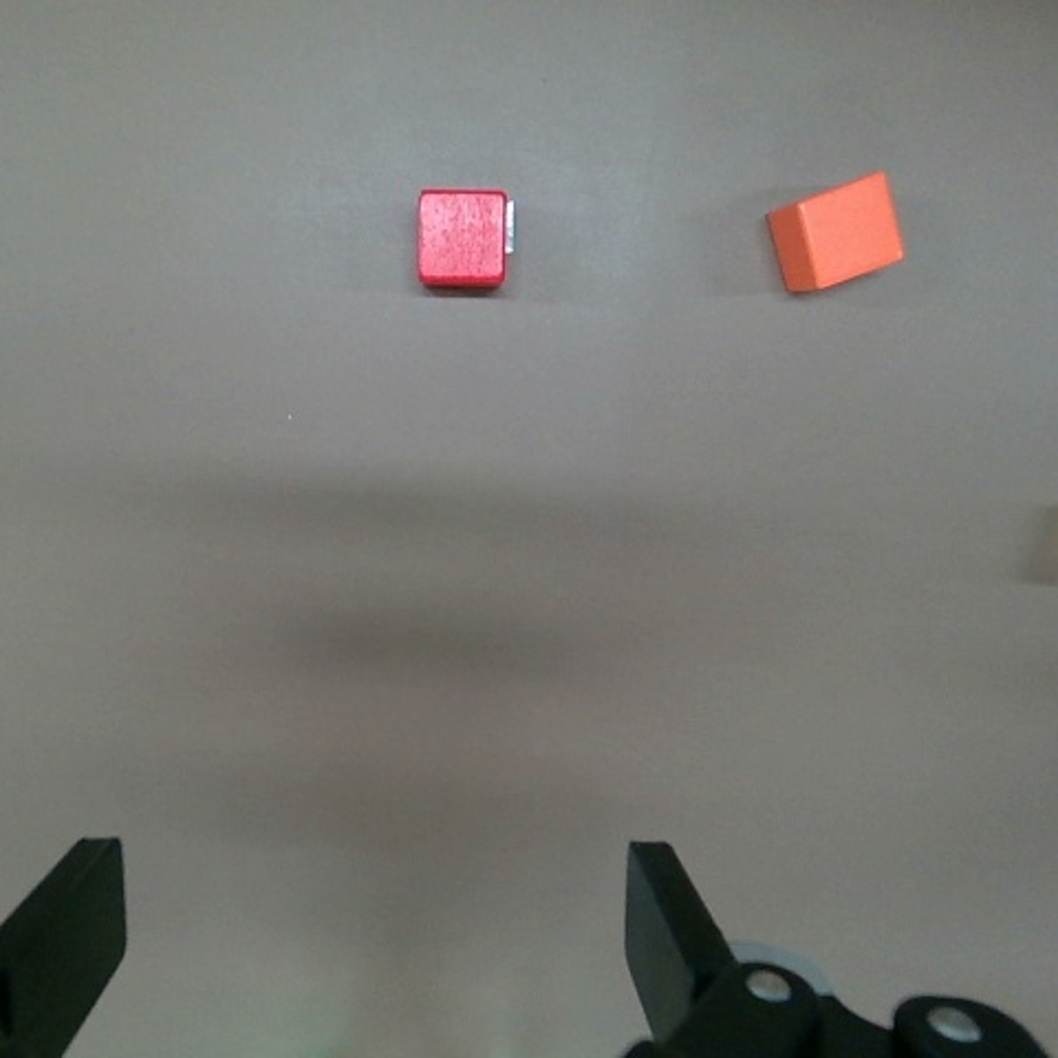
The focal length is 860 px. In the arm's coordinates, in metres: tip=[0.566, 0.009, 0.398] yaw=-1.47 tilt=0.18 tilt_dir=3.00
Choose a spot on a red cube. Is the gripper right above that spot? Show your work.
Red cube: at (463, 241)
Where the gripper would land: (443, 469)
Offset right in the picture ≈ 0.015 m
Offset up in the picture ≈ 0.138 m
Picture right, in the arm's axes = (cos(yaw), sin(yaw)) = (cos(-1.47), sin(-1.47)) = (0.101, -0.995)
Picture up, in the arm's axes = (-sin(yaw), cos(yaw)) = (0.995, 0.101)
Move = offset right · picture right + offset up · picture up = 0.015 · (0.101, -0.995) + 0.138 · (0.995, 0.101) = (0.139, -0.001) m
Target = tip + move = (0.566, 0.009) + (0.139, -0.001) = (0.705, 0.008) m
Length of the move = √(0.139² + (-0.001)²) = 0.139 m
Lined up (within 0.02 m)? 0.139 ≥ 0.02, so no
